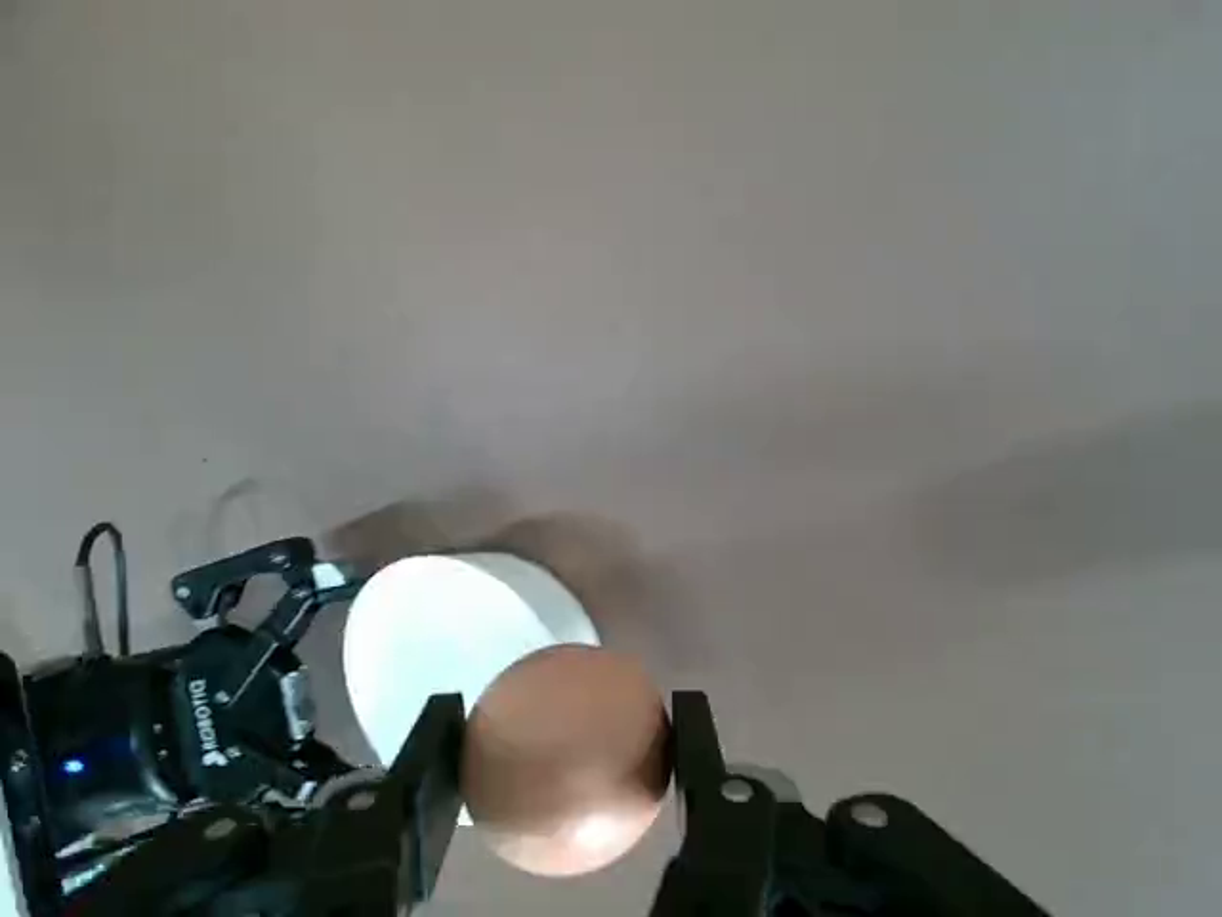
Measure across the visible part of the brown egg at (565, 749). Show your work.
Actual size ≈ 4.1 cm
Edge pixels: (565, 644), (565, 875)
Apparent size = 875 − 644 = 231 px
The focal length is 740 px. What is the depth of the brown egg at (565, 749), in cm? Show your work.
Depth = focal length × actual size ÷ apparent size = 740 × 4.1 ÷ 231 = 13.1 cm
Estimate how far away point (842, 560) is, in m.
0.268
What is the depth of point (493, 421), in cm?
33.2
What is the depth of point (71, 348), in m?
0.486
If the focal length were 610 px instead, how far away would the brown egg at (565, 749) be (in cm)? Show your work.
Depth = focal length × actual size ÷ apparent size = 610 × 4.1 ÷ 231 = 10.8 cm
